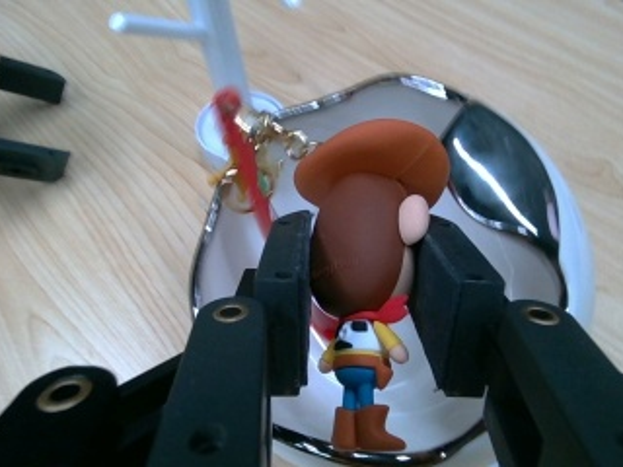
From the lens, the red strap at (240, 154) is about 16.0cm away.
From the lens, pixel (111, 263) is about 24.2cm away.
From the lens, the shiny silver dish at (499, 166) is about 10.8cm away.
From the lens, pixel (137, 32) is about 17.3cm away.
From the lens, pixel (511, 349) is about 6.5cm away.
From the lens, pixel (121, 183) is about 27.1cm away.
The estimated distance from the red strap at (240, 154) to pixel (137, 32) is 7.0cm.
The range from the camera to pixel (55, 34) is 35.5cm.
